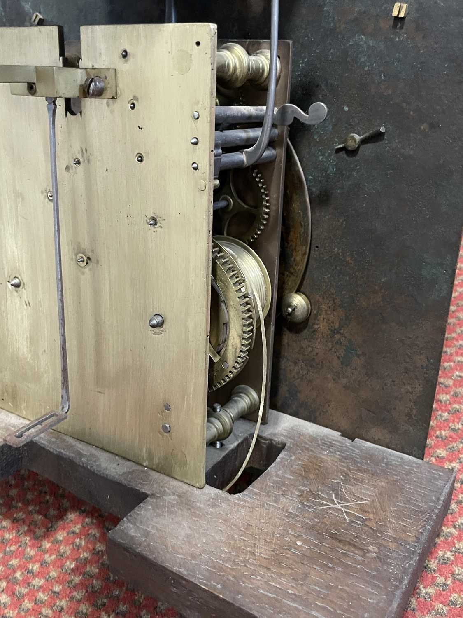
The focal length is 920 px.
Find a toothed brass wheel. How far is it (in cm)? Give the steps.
Location: (234, 306)
Endpoints: (225, 383), (241, 242)
Span in the image = √((241 - 225)² + (383 - 242)²) = 142 px
True span ≈ 6.2 cm
Distance = focal length × true span / span in the image = 920 × 6.2 / 142 = 40.2 cm
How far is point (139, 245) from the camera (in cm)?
37.6
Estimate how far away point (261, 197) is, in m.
0.422
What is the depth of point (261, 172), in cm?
41.8
